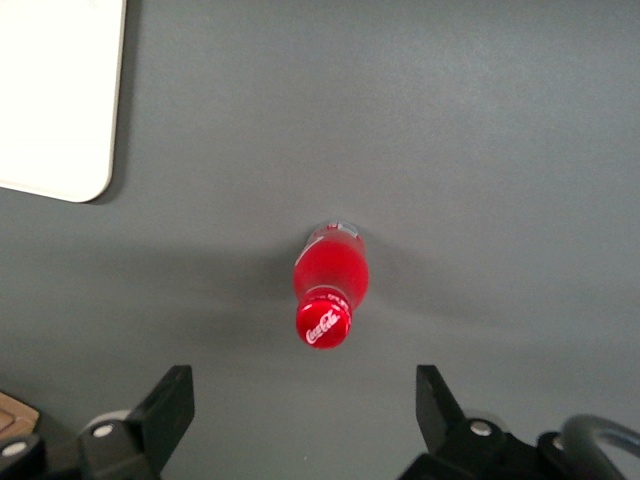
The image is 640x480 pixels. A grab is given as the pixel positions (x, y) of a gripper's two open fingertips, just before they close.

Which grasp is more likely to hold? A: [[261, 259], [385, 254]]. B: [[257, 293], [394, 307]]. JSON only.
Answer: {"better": "B", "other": "slips"}

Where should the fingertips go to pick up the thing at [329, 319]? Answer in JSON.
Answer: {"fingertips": [[282, 296], [370, 307]]}

